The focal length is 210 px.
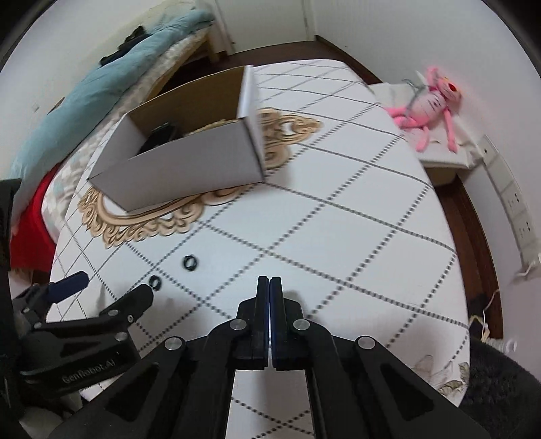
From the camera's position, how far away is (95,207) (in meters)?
0.236

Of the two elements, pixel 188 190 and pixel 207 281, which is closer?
pixel 207 281

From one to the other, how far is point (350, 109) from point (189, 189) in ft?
0.687

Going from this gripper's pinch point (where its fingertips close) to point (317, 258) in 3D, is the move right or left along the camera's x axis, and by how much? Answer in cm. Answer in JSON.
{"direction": "right", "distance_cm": 3.4}

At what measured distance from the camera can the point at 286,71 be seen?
285 millimetres

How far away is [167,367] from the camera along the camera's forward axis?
52 millimetres

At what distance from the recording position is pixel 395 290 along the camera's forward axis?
125 millimetres

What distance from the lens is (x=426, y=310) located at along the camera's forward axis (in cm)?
11.2

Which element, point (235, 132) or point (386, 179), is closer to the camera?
point (235, 132)

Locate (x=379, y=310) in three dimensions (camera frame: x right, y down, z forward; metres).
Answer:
(0.077, 0.056, 0.122)

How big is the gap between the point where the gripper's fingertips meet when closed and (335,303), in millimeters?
47

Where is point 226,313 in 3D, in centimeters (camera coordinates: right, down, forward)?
(-3.1, 6.2, 14.3)

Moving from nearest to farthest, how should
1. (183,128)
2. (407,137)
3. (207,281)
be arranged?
(207,281) → (183,128) → (407,137)

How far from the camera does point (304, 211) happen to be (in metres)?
0.166

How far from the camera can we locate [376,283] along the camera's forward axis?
0.131 metres

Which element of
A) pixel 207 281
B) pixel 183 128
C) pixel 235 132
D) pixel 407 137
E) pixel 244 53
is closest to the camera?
pixel 235 132

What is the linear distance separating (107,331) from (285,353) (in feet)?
0.319

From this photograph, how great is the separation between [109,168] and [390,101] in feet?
2.704

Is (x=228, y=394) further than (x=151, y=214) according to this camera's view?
No

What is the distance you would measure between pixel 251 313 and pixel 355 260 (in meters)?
0.089

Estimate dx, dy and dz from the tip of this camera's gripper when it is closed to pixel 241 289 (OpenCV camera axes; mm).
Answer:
(-22, 8, 20)

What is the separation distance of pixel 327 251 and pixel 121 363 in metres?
0.154

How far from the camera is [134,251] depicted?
184 millimetres

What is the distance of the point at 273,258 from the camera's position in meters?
0.154

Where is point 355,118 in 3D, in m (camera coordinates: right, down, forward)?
(0.101, -0.129, 0.203)

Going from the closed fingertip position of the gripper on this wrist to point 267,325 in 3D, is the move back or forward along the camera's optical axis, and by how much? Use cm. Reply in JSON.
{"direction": "back", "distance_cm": 4.7}

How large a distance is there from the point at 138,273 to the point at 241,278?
109mm
